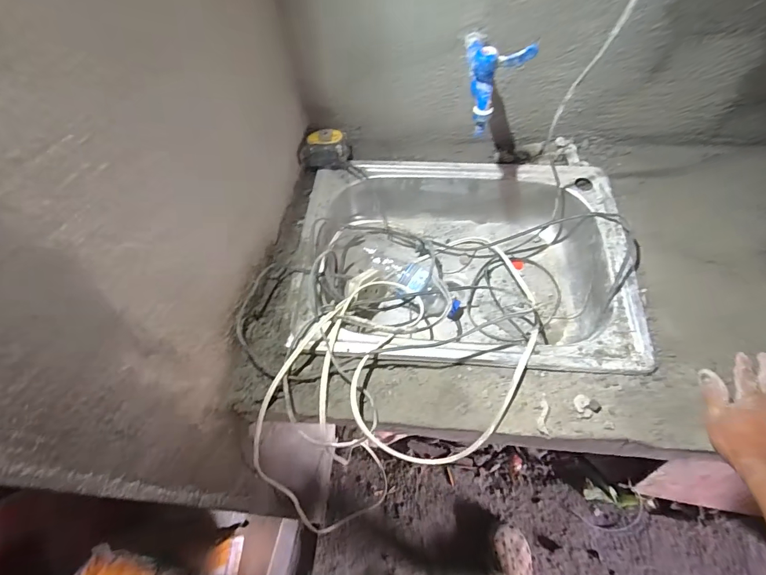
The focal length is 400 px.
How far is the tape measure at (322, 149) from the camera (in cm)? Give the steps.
Endpoints: (298, 153), (351, 153)
Real span ≈ 9.8 cm
Span in the image = 351 - 298 = 53 px
Distance = focal length * real span / span in the image = 400 * 9.8 / 53 = 74.0 cm
